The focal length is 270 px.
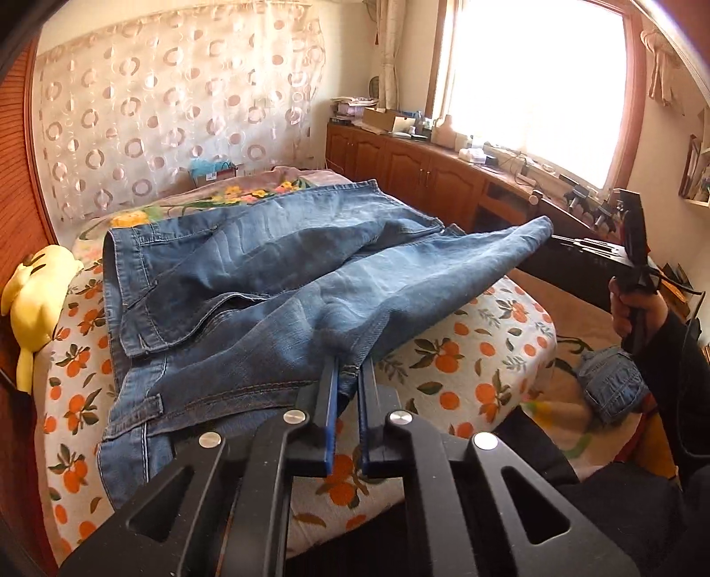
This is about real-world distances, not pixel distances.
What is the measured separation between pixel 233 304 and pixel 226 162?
73.10 inches

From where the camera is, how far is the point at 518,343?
0.29m

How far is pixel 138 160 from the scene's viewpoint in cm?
126.1

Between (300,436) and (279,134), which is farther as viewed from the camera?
(279,134)

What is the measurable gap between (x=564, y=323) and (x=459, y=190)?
95.0 centimetres

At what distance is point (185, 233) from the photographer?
0.36m

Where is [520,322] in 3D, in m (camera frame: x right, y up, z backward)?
(0.235, -0.032, -0.321)

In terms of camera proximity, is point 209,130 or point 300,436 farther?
point 209,130

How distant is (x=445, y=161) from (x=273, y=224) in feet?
4.17

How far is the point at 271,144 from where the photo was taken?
1.78 meters

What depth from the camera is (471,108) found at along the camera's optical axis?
1362 millimetres

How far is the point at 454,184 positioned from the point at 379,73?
4.266 ft

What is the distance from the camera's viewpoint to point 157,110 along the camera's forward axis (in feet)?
3.74

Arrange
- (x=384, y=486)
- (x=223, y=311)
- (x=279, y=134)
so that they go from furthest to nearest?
(x=279, y=134) > (x=223, y=311) > (x=384, y=486)

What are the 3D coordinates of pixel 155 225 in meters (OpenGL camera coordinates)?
(-0.288, 0.110, -0.326)

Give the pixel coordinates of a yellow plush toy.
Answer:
[31, 302]

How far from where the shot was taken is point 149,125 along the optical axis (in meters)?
1.17

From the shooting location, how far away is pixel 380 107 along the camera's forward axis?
1.73 metres
